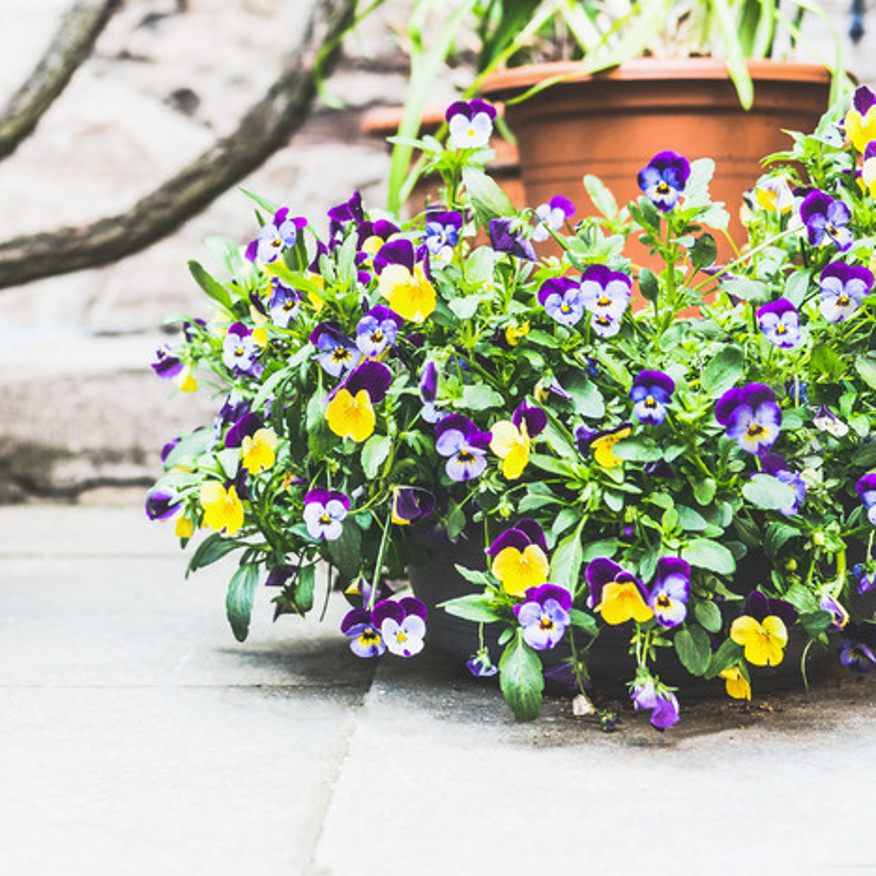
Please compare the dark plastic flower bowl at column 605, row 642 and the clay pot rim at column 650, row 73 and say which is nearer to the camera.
dark plastic flower bowl

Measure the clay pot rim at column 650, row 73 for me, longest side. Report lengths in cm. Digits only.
23

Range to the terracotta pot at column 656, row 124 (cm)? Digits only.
134

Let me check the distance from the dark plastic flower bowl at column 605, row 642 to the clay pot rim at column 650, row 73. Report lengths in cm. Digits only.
40

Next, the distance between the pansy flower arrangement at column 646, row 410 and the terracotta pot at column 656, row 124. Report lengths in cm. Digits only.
35

